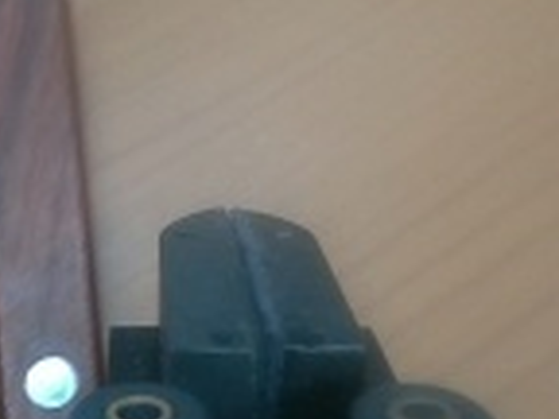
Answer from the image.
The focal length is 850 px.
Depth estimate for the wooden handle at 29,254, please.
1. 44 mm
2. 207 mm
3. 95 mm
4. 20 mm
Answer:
3
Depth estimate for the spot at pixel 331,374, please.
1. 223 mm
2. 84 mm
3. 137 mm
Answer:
2
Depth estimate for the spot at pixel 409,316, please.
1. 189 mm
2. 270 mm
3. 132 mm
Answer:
3
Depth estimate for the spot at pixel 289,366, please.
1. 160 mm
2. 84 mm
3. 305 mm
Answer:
2
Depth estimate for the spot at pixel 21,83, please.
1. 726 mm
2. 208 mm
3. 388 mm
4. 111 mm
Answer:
4
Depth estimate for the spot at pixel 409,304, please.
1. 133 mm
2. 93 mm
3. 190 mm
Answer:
1
